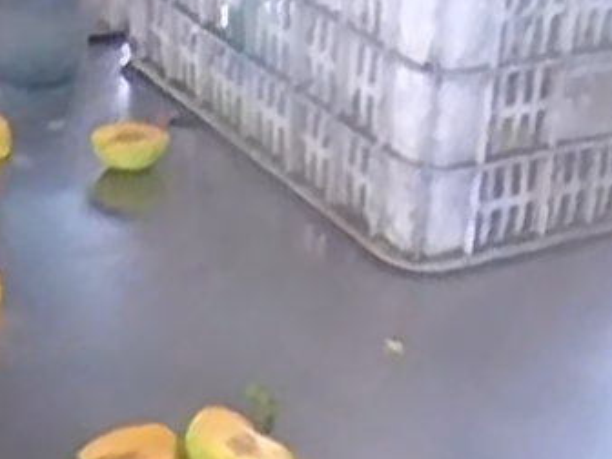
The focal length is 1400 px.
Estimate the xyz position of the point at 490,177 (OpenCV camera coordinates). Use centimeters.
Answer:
(12.7, -3.6, 95.6)

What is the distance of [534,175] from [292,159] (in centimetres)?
20.2

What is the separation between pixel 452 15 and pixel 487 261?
0.577 feet

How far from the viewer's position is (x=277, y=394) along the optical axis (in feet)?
3.323

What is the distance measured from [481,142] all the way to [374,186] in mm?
85

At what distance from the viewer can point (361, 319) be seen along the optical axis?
975 millimetres

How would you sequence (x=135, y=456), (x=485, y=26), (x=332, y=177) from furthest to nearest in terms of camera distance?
(x=332, y=177), (x=485, y=26), (x=135, y=456)

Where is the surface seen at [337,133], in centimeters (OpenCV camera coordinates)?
(2.3, -6.9, 101.4)

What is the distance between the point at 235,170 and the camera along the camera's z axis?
1.054m

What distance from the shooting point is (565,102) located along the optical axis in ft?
3.182

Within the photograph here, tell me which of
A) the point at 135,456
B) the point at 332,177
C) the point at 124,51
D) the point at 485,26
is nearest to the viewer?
the point at 135,456

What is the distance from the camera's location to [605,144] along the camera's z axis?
3.304 ft

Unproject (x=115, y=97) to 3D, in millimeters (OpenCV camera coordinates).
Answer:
(-168, -117, 1250)

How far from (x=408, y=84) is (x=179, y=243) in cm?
23.7

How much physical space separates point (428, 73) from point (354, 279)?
0.164m

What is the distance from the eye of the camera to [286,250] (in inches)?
40.31

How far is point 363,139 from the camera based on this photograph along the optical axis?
982 millimetres

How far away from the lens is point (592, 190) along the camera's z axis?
101.5 cm

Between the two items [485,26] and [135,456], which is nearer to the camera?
[135,456]

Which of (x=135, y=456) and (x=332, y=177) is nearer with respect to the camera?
(x=135, y=456)

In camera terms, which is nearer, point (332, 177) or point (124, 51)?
point (332, 177)

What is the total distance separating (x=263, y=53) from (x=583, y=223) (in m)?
0.283

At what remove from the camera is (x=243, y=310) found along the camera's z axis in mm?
1042
